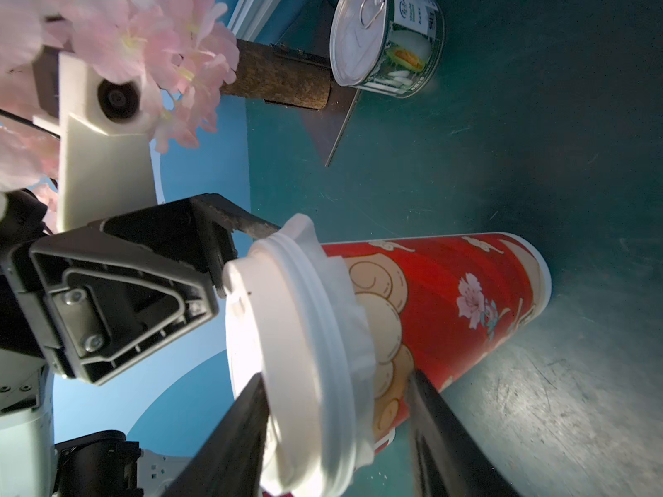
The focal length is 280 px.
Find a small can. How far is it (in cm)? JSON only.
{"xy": [388, 35], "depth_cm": 20.0}
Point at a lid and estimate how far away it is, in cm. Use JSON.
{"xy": [360, 16], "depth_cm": 22.0}
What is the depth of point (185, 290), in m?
0.12
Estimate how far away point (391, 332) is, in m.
0.10
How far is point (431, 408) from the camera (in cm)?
7.7
